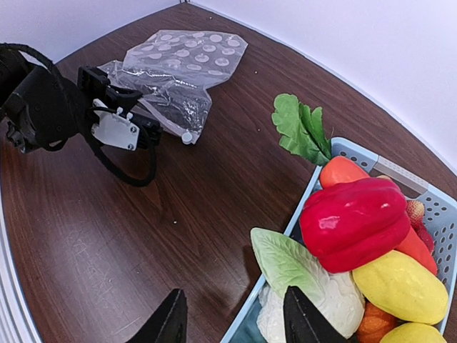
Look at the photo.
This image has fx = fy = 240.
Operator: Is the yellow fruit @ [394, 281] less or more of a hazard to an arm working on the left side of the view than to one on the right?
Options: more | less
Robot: less
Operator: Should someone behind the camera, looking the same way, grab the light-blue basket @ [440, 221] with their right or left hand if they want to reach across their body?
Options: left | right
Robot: left
